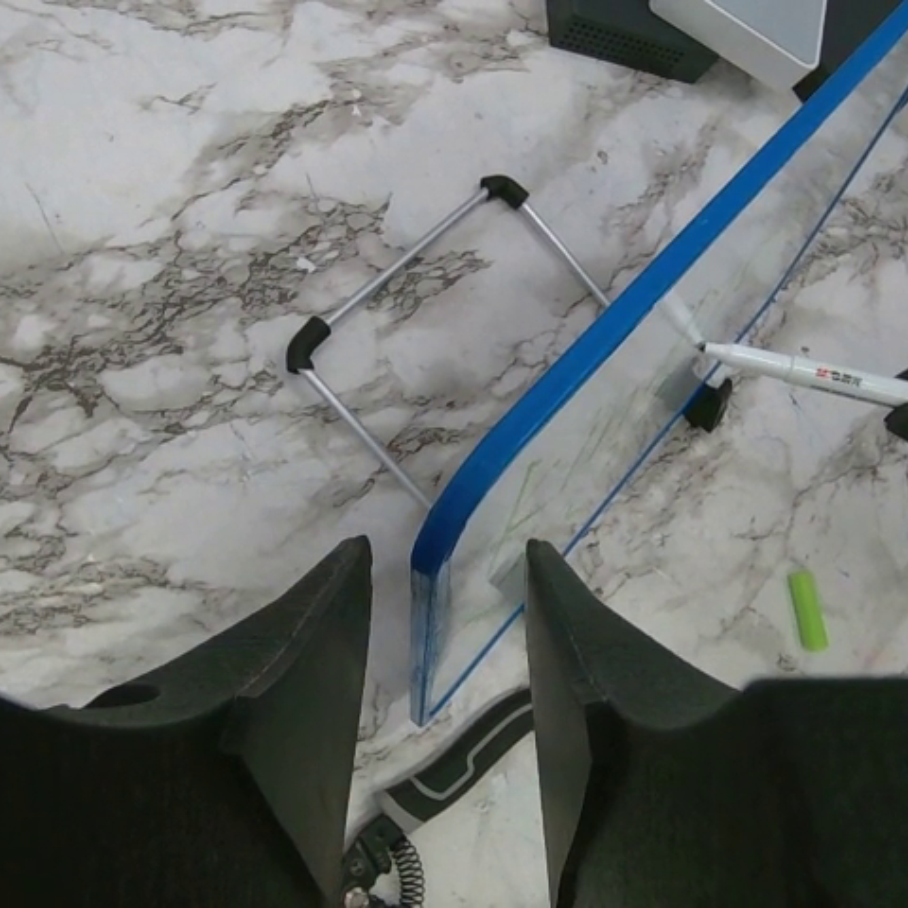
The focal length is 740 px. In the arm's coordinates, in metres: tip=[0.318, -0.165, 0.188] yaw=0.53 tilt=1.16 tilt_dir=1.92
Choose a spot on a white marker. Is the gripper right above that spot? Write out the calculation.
White marker: pixel (876, 388)
Spot straight below the gripper: (447, 557)
Gap right in the image ≈ 0.161 m
Gap up in the image ≈ 0.068 m
Image right, in the arm's axes = (cos(yaw), sin(yaw)) = (cos(0.53), sin(0.53)) = (0.863, 0.506)
Image up, in the arm's axes = (-sin(yaw), cos(yaw)) = (-0.506, 0.863)
Move = gap right × image right + gap up × image up = 0.161 × (0.863, 0.506) + 0.068 × (-0.506, 0.863) = (0.105, 0.140) m
Goal = tip + move = (0.318, -0.165) + (0.105, 0.140) = (0.423, -0.025) m
Length of the move = √(0.105² + 0.140²) = 0.175 m
Lined up (within 0.02 m)? 0.175 ≥ 0.02, so no
